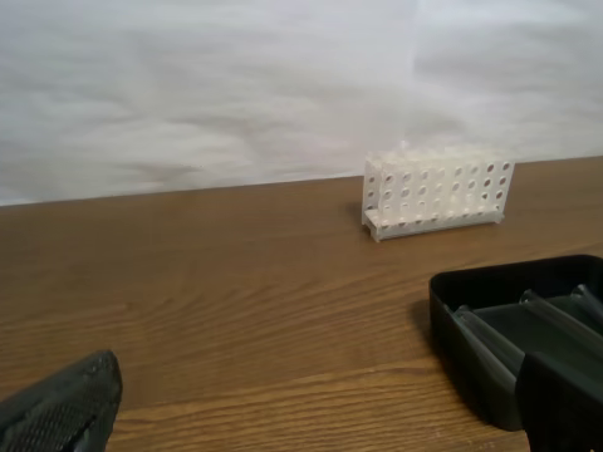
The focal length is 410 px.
camera-to-spot at pixel 496,397 distance (millimetres): 262
range the spot at pixel 581,83 to the spot at pixel 496,397 (millimetres): 623
the spot at pixel 288,193 range from camera (millimetres): 607
the spot at pixel 317,357 camera range (millimetres): 331
